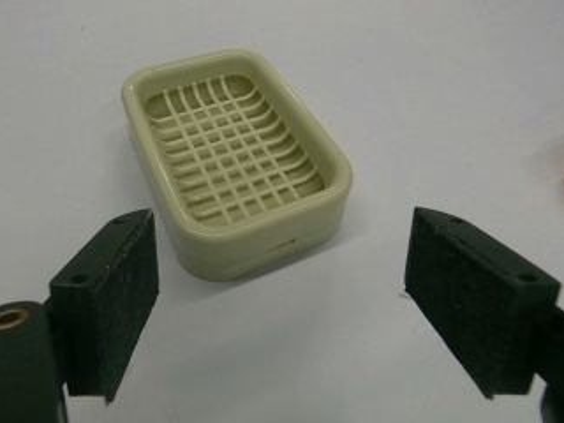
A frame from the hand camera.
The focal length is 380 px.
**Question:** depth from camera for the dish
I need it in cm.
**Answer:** Roughly 19.5 centimeters.

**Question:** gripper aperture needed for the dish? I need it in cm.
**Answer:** Roughly 8.6 centimeters.

